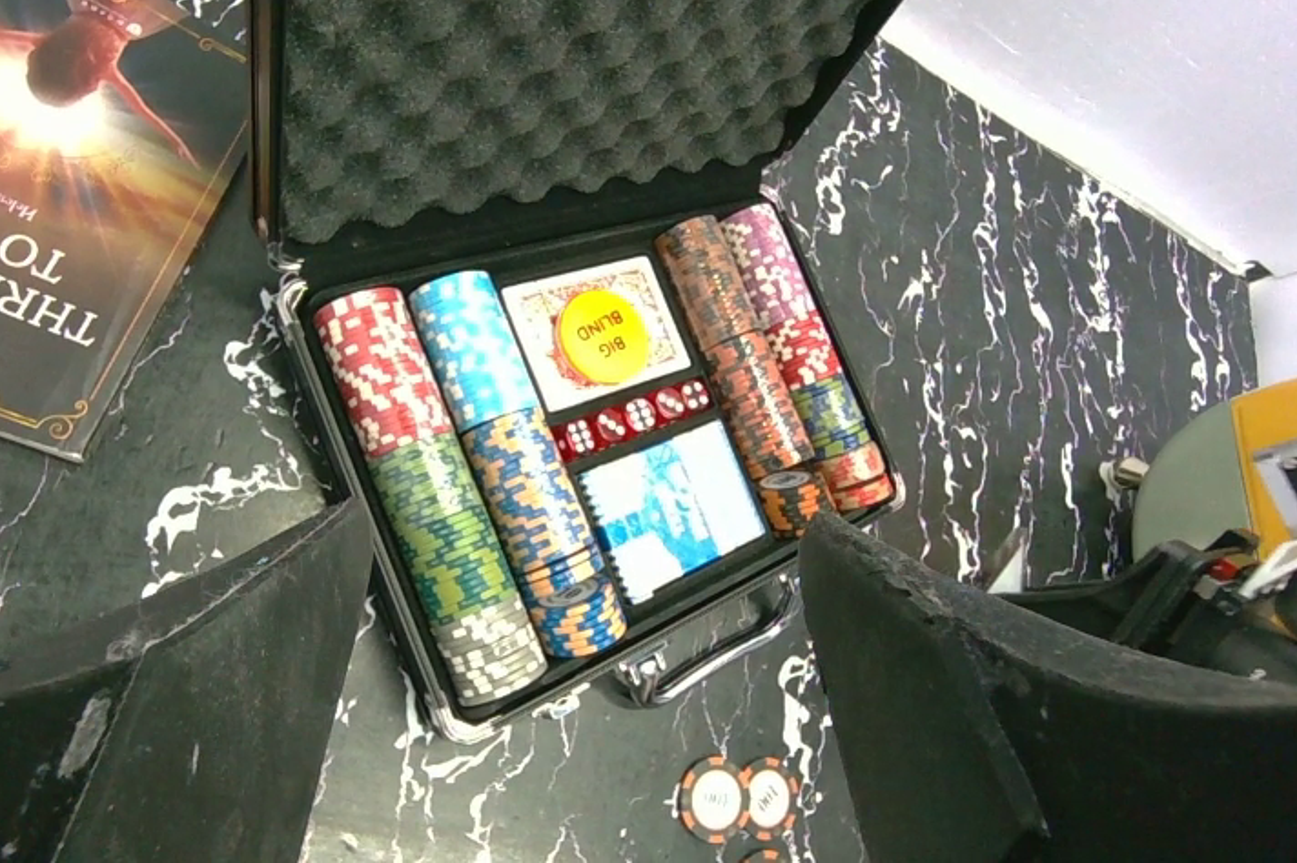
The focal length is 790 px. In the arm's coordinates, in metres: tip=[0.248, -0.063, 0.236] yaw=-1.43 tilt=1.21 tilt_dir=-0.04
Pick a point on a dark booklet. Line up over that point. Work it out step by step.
Dark booklet: at (44, 106)
Spot straight below the gripper: (354, 605)
Error right in the picture ≈ -0.147 m
Error up in the picture ≈ 0.197 m
Picture right, in the arm's axes = (cos(yaw), sin(yaw)) = (cos(-1.43), sin(-1.43)) = (0.140, -0.990)
Picture up, in the arm's axes = (-sin(yaw), cos(yaw)) = (0.990, 0.140)
Move = error right * picture right + error up * picture up = -0.147 * (0.140, -0.990) + 0.197 * (0.990, 0.140) = (0.174, 0.173) m
New position = tip + move = (0.248, -0.063) + (0.174, 0.173) = (0.422, 0.110) m
Length of the move = sqrt(0.174^2 + 0.173^2) = 0.245 m
Lined up before moving (within 0.02 m)? 0.245 >= 0.02, so no
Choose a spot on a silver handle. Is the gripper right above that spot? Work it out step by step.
Silver handle: at (654, 681)
Spot straight below the gripper: (354, 605)
Error right in the picture ≈ 0.137 m
Error up in the picture ≈ -0.031 m
Picture right, in the arm's axes = (cos(yaw), sin(yaw)) = (cos(-1.43), sin(-1.43)) = (0.140, -0.990)
Picture up, in the arm's axes = (-sin(yaw), cos(yaw)) = (0.990, 0.140)
Move = error right * picture right + error up * picture up = 0.137 * (0.140, -0.990) + (-0.031) * (0.990, 0.140) = (-0.012, -0.140) m
New position = tip + move = (0.248, -0.063) + (-0.012, -0.140) = (0.236, -0.203) m
Length of the move = sqrt((-0.012)^2 + (-0.140)^2) = 0.141 m
Lined up (within 0.02 m)? 0.141 >= 0.02, so no
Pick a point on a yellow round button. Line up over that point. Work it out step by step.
Yellow round button: at (602, 334)
Spot straight below the gripper: (354, 605)
Error right in the picture ≈ 0.102 m
Error up in the picture ≈ 0.134 m
Picture right, in the arm's axes = (cos(yaw), sin(yaw)) = (cos(-1.43), sin(-1.43)) = (0.140, -0.990)
Picture up, in the arm's axes = (-sin(yaw), cos(yaw)) = (0.990, 0.140)
Move = error right * picture right + error up * picture up = 0.102 * (0.140, -0.990) + 0.134 * (0.990, 0.140) = (0.147, -0.082) m
New position = tip + move = (0.248, -0.063) + (0.147, -0.082) = (0.395, -0.145) m
Length of the move = sqrt(0.147^2 + (-0.082)^2) = 0.168 m
Lined up before moving (within 0.02 m)? 0.168 >= 0.02, so no
